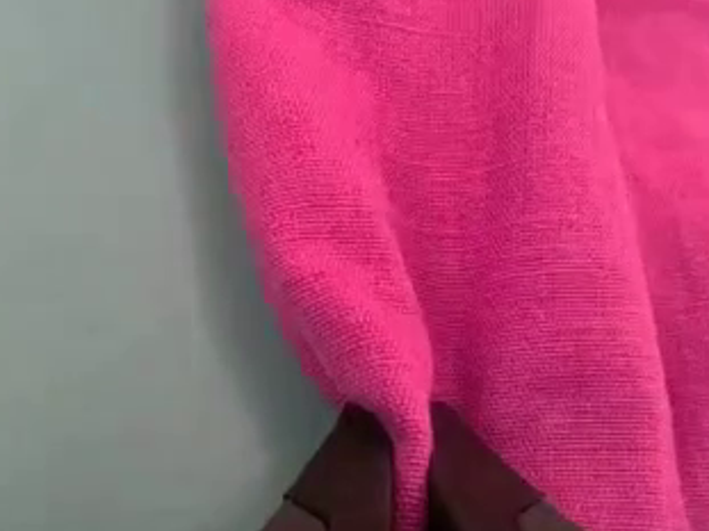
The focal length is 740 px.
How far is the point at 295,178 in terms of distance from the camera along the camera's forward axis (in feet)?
0.369

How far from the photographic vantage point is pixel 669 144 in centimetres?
14.4

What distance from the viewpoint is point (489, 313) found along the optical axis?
0.116 metres

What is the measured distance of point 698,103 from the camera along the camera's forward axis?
149 mm

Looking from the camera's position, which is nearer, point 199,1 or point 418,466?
point 418,466

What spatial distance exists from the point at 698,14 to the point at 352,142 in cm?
8.3

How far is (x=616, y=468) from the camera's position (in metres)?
0.106

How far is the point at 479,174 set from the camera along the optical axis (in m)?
0.125

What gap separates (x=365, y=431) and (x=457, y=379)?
0.026m

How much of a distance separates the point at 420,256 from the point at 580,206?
2.6cm

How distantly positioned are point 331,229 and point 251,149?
1.8 centimetres

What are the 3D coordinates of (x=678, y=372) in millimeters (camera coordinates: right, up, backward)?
(56, -19, -130)

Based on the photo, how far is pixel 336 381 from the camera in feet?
0.341

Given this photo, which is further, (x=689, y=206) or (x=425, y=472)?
(x=689, y=206)

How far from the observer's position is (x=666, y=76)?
0.150m

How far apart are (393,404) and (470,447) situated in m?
0.013

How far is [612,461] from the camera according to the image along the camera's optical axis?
0.107 m

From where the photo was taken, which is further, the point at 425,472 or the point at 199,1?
the point at 199,1

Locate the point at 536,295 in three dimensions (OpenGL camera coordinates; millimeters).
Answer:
(27, -5, -113)

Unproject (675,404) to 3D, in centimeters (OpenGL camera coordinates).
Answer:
(5.5, -2.4, -12.8)

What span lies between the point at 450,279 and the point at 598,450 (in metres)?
0.034
